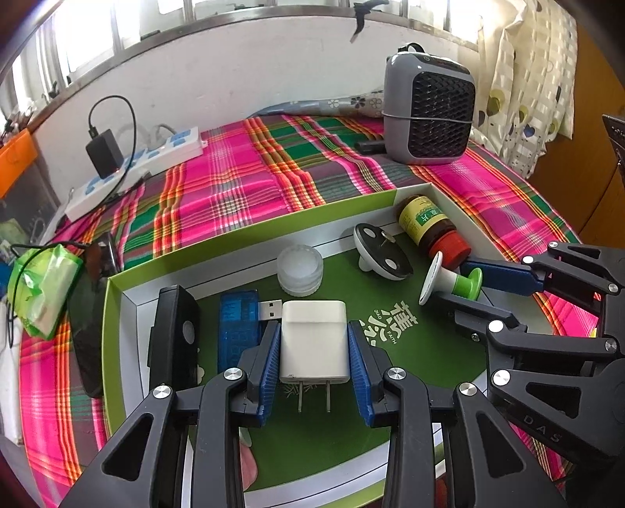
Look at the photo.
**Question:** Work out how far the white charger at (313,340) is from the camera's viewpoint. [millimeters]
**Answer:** roughly 109 mm

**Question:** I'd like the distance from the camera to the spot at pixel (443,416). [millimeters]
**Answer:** roughly 62 mm

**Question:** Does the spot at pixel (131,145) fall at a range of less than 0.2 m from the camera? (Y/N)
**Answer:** N

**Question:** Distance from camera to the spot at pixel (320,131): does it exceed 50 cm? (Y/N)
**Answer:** N

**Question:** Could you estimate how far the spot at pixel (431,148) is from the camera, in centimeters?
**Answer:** roughly 21.6 cm

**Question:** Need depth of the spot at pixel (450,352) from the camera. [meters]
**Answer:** roughly 0.120 m

